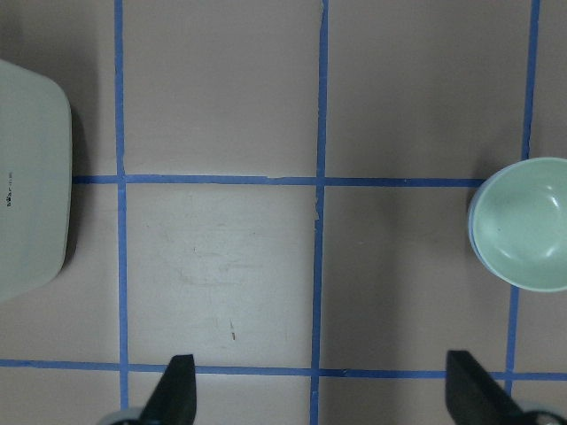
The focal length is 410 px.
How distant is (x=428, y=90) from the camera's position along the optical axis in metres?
0.476

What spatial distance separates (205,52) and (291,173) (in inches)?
6.67

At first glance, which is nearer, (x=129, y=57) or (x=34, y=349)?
(x=129, y=57)

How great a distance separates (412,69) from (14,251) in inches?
17.95

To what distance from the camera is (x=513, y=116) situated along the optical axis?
477 mm

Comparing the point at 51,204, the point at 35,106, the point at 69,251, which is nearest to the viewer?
the point at 35,106

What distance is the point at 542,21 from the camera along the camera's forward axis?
462mm

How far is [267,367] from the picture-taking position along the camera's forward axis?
51.7cm

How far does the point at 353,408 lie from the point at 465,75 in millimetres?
425

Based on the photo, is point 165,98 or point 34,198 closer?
point 34,198

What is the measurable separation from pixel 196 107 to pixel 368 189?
0.225 meters

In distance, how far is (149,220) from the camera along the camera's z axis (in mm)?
501

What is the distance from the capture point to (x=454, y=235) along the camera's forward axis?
0.497m

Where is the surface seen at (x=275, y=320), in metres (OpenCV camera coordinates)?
(-0.018, 0.135, 0.512)

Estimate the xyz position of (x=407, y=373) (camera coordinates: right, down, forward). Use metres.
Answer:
(0.146, 0.202, 0.516)

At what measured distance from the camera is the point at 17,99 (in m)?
0.388

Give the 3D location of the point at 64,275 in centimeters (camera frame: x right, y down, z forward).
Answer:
(-28.1, 8.0, 51.2)

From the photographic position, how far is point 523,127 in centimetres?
47.9

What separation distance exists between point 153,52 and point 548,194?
0.490 metres

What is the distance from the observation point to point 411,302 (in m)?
0.507

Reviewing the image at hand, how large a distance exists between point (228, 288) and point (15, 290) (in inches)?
8.68

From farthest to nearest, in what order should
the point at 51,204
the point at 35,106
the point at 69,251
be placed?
the point at 69,251, the point at 51,204, the point at 35,106
